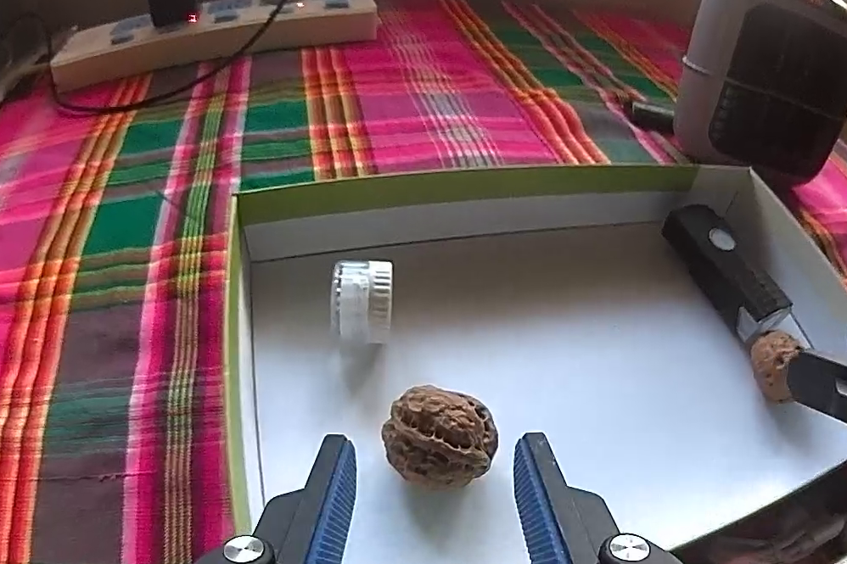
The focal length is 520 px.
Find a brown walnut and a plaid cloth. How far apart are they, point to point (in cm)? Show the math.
Brown walnut: at (440, 437), depth ≈ 13.2 cm
Plaid cloth: at (30, 426), depth ≈ 14.3 cm
Difference in the image plane ≈ 14.6 cm
Depth difference = 14.3 - 13.2 = 1.1 cm
Straight-line distance = √(difference in the image plane² + depth difference²) = √(14.6² + 1.1²) = 14.6 cm
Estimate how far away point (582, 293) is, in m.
0.201
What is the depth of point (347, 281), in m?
0.160
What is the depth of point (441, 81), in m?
0.311
